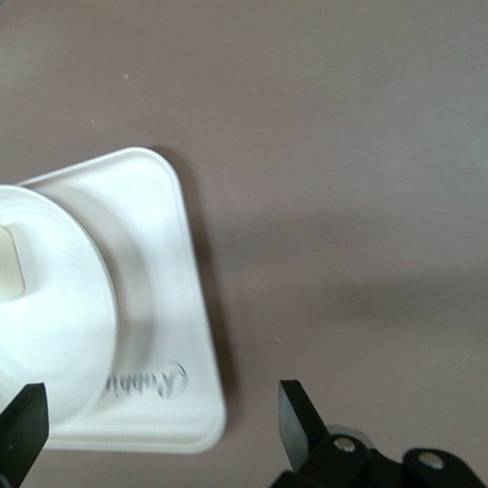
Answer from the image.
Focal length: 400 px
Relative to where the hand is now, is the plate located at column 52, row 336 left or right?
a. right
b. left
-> b.
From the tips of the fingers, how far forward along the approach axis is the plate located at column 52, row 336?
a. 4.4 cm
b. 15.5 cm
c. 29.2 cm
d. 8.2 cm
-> b.
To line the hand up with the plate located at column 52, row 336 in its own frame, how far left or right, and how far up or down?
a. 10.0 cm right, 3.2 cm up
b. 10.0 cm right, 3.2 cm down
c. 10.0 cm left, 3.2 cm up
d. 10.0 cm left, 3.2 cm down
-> d.
